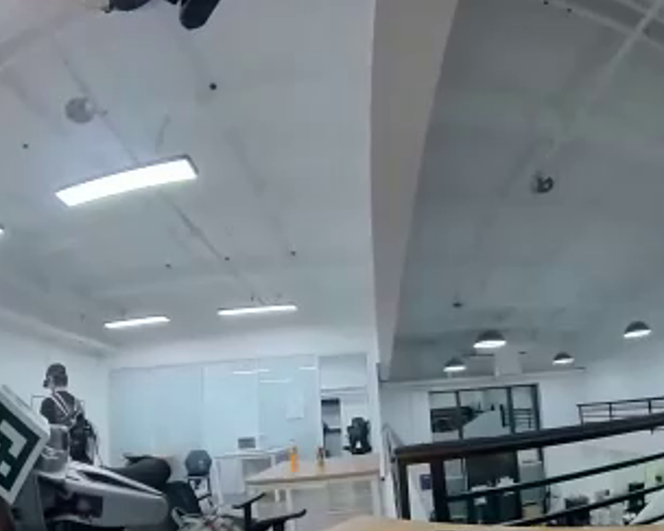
### From where this photo was taken, how far away is pixel column 433, row 186?
[a] 7.08 m [b] 3.61 m [c] 13.91 m [d] 27.33 m
b

### What is the true 3D distance from pixel column 573, row 136 to pixel column 433, row 186?
[a] 1.52 m [b] 2.50 m [c] 0.93 m [d] 4.09 m
a

### Let me know the depth of pixel column 162, row 442.
[a] 8.63 m [b] 5.07 m
b

### I'm trying to figure out if pixel column 258, row 99 or pixel column 354, row 217 is closer to the camera. Which?
[a] pixel column 258, row 99 [b] pixel column 354, row 217
a

